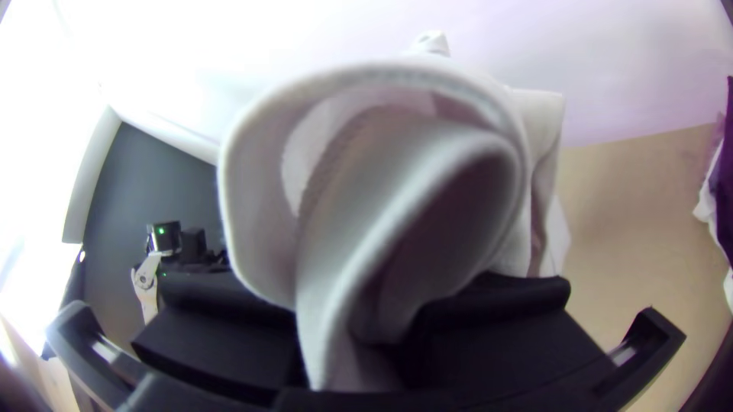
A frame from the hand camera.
**Question:** How far is the surface at 213,142 from where the picture was taken? I need it in m. Just the number.
**Answer:** 1.029

**Question:** Estimate the distance that separates the surface at 206,188 and the surface at 305,12. I need it in m. Just the number.
**Answer:** 1.449

**Question:** the depth at the surface at 175,160? I need it in m. Just the number.
**Answer:** 1.320

